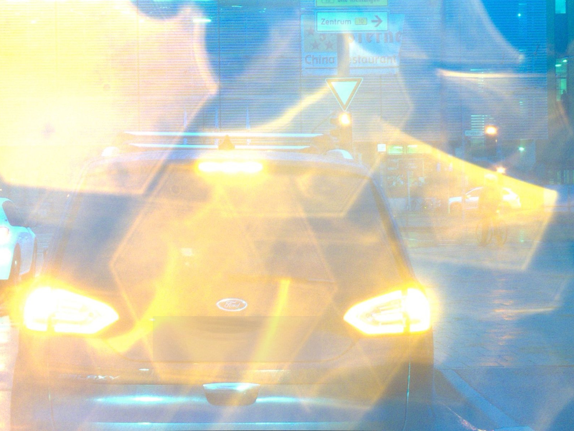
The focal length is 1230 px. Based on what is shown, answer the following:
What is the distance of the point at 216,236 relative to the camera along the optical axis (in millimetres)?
4705

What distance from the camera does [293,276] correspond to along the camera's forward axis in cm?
478

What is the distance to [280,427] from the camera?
4.69 m

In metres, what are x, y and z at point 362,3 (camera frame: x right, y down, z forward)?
(1.67, -4.63, 27.05)

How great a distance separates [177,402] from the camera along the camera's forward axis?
184 inches

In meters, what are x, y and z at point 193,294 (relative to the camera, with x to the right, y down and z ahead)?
(-0.36, 0.30, 4.65)

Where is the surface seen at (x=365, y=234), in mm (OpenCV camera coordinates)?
(304, 71, 4739)

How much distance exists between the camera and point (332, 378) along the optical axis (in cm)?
487

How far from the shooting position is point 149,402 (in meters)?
4.67

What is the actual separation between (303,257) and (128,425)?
916mm

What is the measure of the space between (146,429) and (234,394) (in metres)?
0.36

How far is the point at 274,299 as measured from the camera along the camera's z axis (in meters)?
4.73

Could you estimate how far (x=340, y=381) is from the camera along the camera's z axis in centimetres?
472

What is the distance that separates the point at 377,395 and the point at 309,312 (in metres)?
0.41

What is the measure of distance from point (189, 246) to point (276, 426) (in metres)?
0.76

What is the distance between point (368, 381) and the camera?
4684 millimetres

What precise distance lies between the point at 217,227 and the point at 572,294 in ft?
39.8

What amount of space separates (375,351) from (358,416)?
267 millimetres
